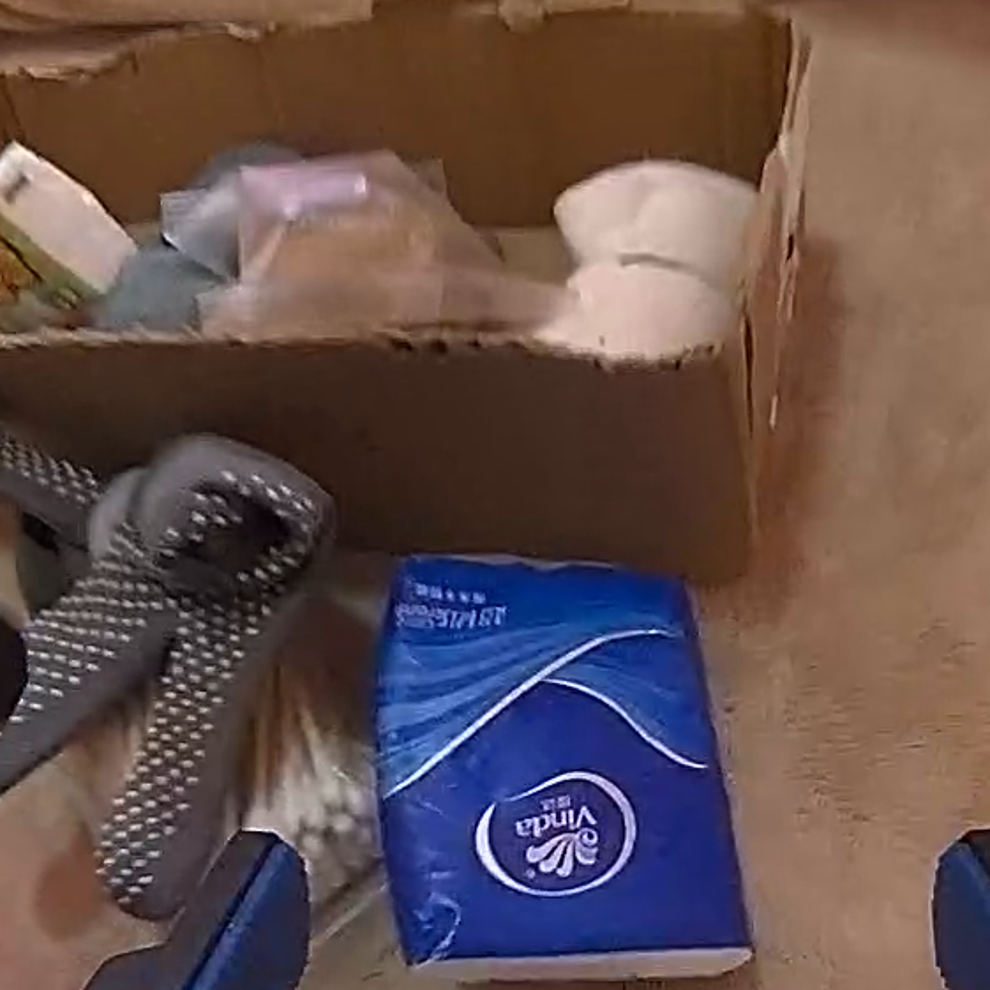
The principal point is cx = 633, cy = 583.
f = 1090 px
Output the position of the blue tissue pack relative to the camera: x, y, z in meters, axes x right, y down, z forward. (-0.012, 0.027, 0.173)
